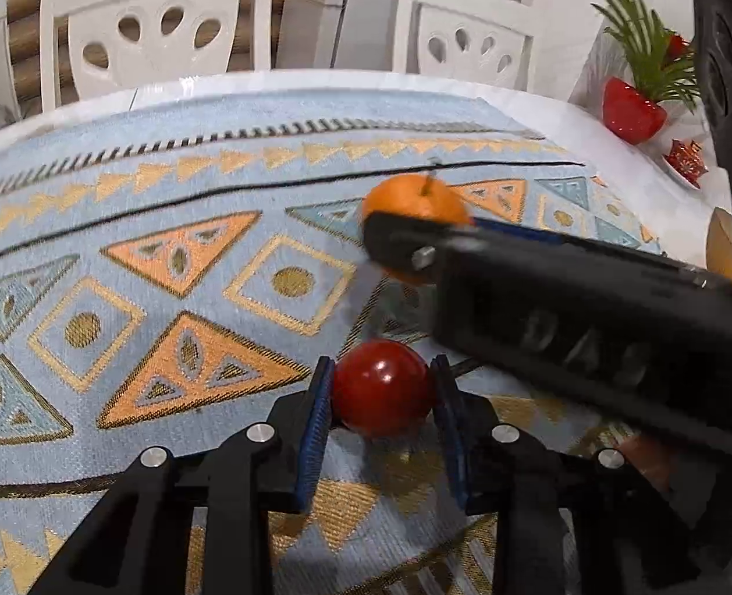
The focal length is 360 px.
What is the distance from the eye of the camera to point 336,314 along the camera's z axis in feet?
0.506

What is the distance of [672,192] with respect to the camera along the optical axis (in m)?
0.460

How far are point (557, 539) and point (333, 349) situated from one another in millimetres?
111

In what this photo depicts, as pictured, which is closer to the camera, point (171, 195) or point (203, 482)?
point (203, 482)

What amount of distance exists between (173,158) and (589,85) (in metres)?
0.844

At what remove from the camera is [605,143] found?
0.484m

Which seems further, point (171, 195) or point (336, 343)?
point (171, 195)

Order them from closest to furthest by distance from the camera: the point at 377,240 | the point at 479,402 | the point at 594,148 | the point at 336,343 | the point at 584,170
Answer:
the point at 479,402 < the point at 377,240 < the point at 336,343 < the point at 584,170 < the point at 594,148

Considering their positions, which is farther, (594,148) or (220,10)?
(594,148)

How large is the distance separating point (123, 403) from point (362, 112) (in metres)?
0.289

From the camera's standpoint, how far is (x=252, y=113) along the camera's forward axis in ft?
0.851

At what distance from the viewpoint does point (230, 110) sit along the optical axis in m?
0.261

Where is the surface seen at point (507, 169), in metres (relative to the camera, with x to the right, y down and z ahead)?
(0.113, -0.102, 0.260)

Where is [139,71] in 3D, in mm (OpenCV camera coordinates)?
(-329, -314, 362)

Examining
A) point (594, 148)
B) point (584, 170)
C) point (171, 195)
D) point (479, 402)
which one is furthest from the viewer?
point (594, 148)

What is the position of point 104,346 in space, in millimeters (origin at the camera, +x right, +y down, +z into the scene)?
(-108, 21, 119)

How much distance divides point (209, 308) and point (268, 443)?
0.277ft

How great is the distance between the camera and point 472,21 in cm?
49.4

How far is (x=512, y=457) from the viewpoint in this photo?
6.7cm

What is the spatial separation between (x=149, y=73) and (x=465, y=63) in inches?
21.39

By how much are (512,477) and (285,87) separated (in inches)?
14.76

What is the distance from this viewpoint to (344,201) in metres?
0.197

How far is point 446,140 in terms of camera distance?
266 mm
